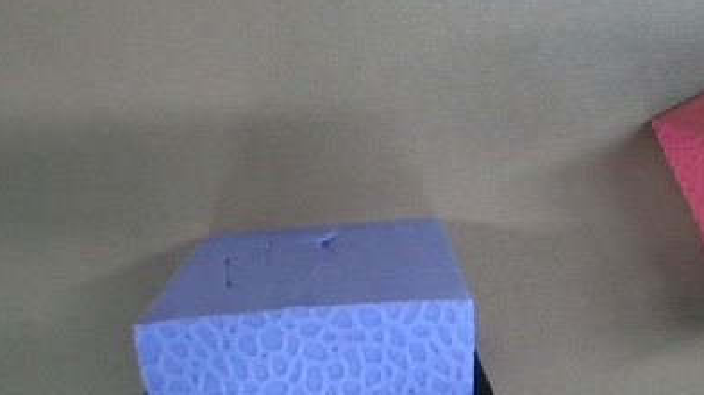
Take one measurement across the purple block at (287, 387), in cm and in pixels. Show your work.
Real size ≈ 5.8 cm
Endpoints: (146, 391), (471, 382)
Size in the image = √((471 - 146)² + (391 - 382)²) = 325 px
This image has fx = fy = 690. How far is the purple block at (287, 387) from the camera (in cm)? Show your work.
Distance from the camera = focal length · real size / size in the image = 690 · 5.8 / 325 = 12.3 cm
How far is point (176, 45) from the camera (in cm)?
17.2
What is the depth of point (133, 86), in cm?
17.3
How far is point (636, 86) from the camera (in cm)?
17.5
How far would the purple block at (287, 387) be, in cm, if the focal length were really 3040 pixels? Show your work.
Distance from the camera = focal length · real size / size in the image = 3040 · 5.8 / 325 = 54.3 cm
